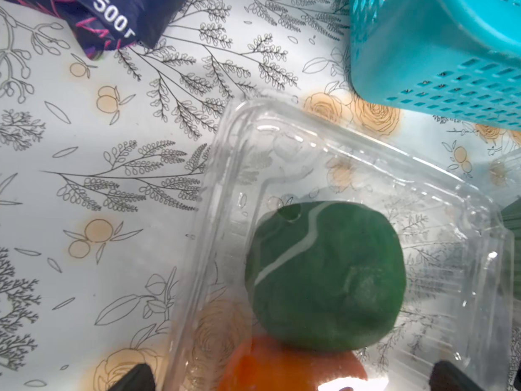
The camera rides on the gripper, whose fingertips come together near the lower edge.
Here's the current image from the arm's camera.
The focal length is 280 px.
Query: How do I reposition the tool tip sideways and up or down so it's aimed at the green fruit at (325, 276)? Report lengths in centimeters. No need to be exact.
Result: Right by 1 centimeter and up by 2 centimeters.
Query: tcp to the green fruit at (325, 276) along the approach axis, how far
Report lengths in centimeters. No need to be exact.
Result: 2 centimeters.
